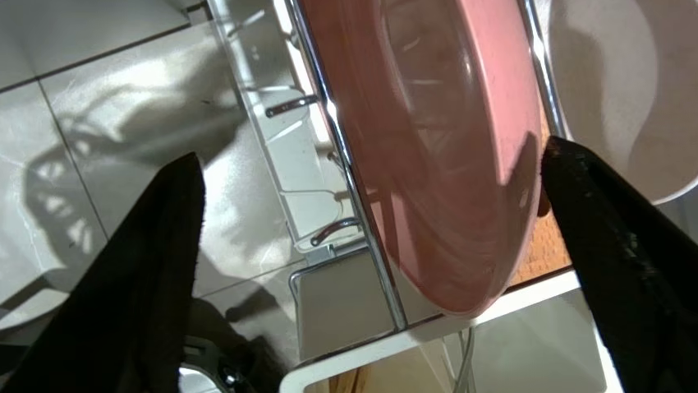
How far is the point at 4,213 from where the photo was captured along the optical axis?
2.550ft

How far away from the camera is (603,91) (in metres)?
0.246

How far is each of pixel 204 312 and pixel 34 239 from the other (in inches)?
10.82

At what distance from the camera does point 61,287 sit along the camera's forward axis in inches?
32.12

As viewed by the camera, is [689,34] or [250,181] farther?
[250,181]

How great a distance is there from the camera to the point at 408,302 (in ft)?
0.838

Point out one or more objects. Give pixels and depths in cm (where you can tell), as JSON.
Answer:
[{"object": "pink plate", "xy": [421, 91]}, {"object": "cream bowl", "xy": [658, 59], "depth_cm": 21.5}, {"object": "white caddy", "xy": [338, 363], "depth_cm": 24.8}]

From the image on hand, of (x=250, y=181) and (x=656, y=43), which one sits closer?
(x=656, y=43)

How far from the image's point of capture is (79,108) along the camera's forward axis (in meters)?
0.759

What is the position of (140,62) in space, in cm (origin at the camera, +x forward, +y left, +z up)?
(75.4, 30.2, 19.3)

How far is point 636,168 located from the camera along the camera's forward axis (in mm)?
238

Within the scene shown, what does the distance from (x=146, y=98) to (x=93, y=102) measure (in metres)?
0.075

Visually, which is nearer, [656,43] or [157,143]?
[656,43]

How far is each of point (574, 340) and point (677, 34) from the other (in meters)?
0.171

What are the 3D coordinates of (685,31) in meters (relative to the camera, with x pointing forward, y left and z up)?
(0.198, -0.124, 0.061)

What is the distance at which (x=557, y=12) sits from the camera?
246mm

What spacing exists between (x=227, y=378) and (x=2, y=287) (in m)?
0.424

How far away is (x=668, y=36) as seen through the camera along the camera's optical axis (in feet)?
0.675
